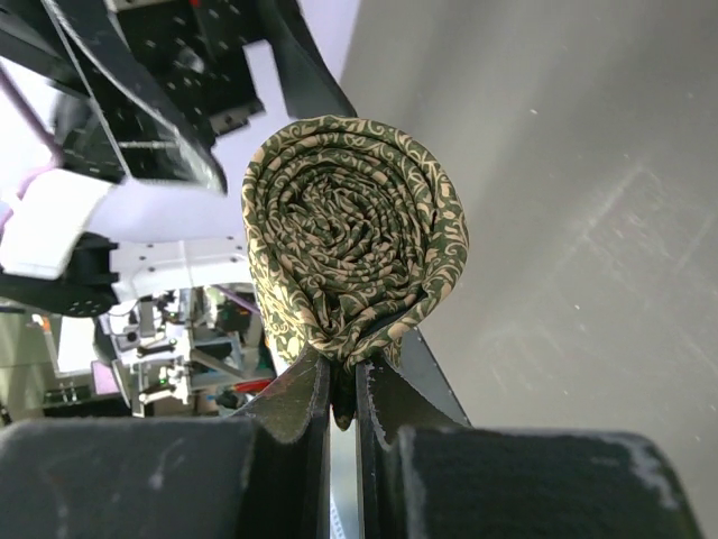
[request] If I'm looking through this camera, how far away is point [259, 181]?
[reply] Roughly 0.134 metres
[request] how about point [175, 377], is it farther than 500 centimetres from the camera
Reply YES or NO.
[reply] NO
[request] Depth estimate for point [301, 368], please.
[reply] Roughly 0.102 metres
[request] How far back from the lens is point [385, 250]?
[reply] Roughly 0.129 metres
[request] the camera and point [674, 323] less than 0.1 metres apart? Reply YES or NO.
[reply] NO
